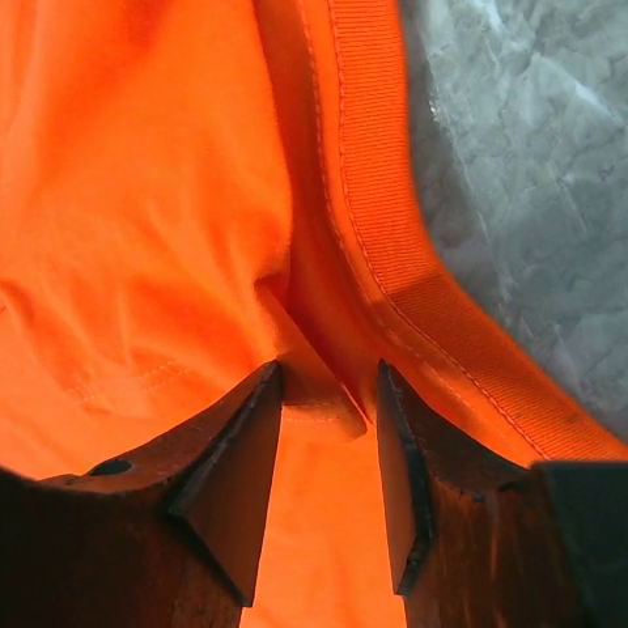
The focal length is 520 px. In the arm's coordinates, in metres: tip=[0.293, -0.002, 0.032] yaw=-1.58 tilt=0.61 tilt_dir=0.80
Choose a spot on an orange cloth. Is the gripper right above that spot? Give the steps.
Orange cloth: pixel (168, 203)
Going straight down, the gripper lands at: (343, 358)
Error right in the picture: about -0.064 m
Error up in the picture: about 0.040 m
Picture right, in the arm's axes = (cos(yaw), sin(yaw)) = (cos(-1.58), sin(-1.58)) = (-0.009, -1.000)
Picture up, in the arm's axes = (-sin(yaw), cos(yaw)) = (1.000, -0.009)
Move = error right * picture right + error up * picture up = -0.064 * (-0.009, -1.000) + 0.040 * (1.000, -0.009) = (0.041, 0.064) m
Target = tip + move = (0.293, -0.002) + (0.041, 0.064) = (0.334, 0.062) m
Length of the move = sqrt(0.041^2 + 0.064^2) = 0.076 m
Lined up (within 0.02 m)? 0.076 >= 0.02, so no
